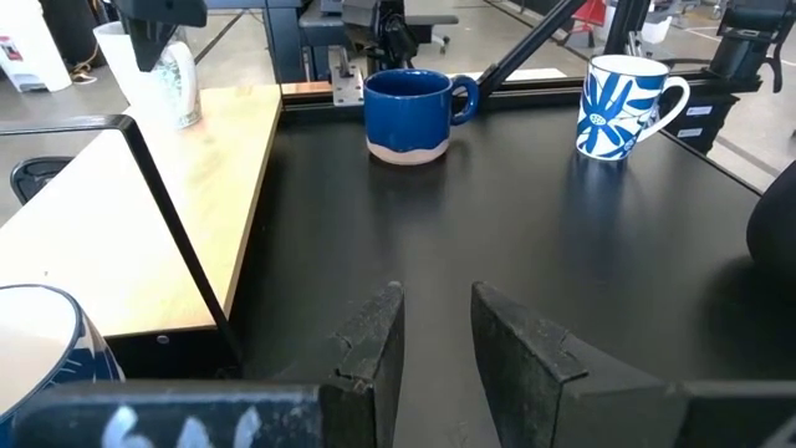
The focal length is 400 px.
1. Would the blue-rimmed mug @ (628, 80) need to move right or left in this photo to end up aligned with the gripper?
Left
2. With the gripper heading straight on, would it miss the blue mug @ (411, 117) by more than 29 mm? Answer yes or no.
No
